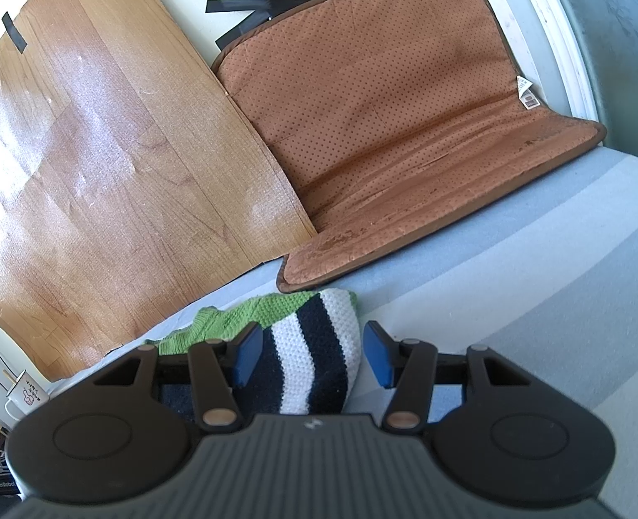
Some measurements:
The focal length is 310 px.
Estimate the real-world distance between the spot at pixel column 382, row 241 and the spot at pixel column 310, row 278. Use cm.
Answer: 7.4
Along the viewing direction, how far away is the spot at pixel column 501, row 386? Use cm.
Answer: 6.2
How far is the spot at pixel column 310, row 278 from where the picture was taken? Use cm.
Answer: 28.2
Compute the depth of the spot at pixel column 382, row 241 in camera coordinates. Use cm.
Answer: 25.3
What's the distance from my viewpoint to the spot at pixel column 497, row 499? Use cm.
Answer: 3.2
What is the depth value of the spot at pixel column 391, row 318? Use cm.
Answer: 20.0
